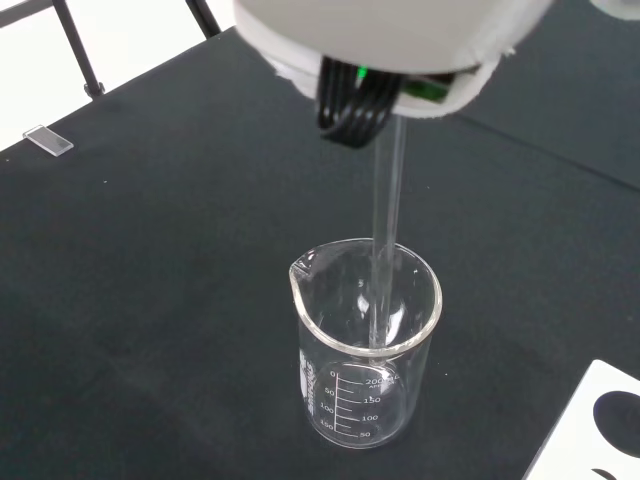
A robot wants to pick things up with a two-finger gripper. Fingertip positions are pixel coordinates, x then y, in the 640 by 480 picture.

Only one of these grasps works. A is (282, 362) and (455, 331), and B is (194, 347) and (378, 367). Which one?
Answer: A

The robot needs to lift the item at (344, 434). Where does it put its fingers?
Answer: [[271, 315], [450, 332]]

